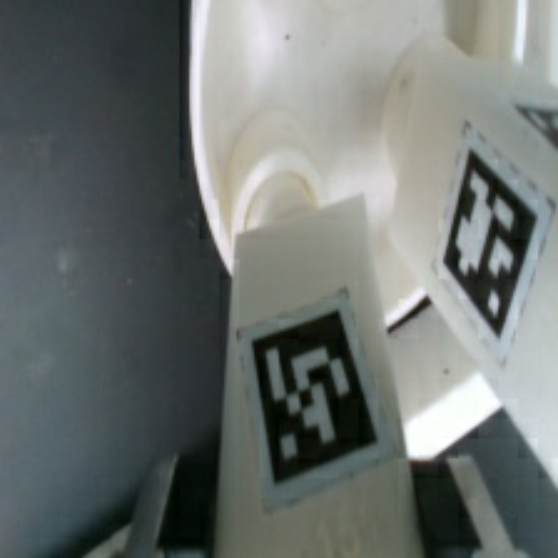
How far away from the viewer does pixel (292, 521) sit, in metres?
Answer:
Roughly 0.07 m
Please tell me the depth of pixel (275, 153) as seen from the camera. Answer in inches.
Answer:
Roughly 5 in
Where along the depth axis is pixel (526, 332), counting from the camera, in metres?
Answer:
Roughly 0.09 m
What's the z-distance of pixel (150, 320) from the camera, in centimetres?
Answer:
Roughly 16 cm
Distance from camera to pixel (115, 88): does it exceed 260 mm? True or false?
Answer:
False
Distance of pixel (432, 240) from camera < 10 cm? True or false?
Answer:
False
